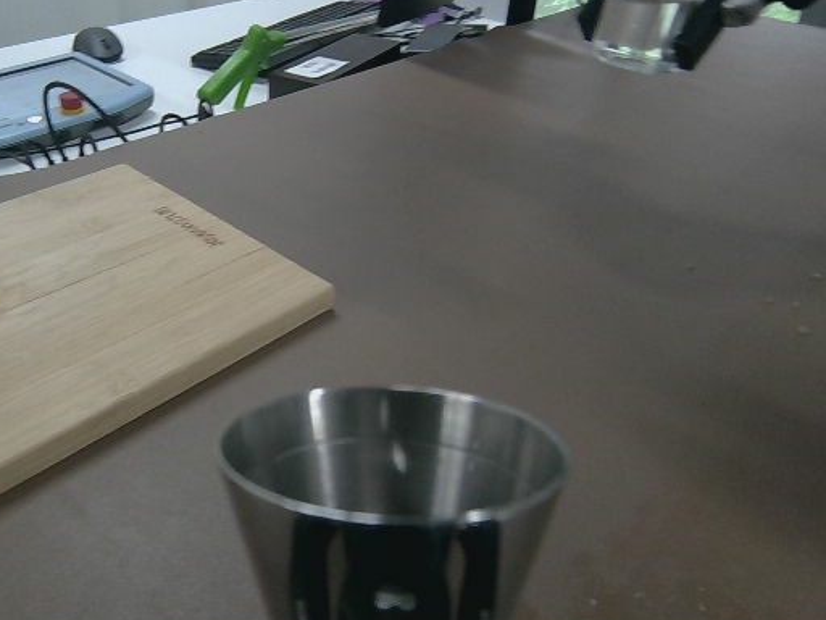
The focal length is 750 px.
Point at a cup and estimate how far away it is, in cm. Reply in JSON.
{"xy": [397, 570], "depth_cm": 16.8}
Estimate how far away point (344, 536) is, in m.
0.171
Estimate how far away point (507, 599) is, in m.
0.204
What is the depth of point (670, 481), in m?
0.355
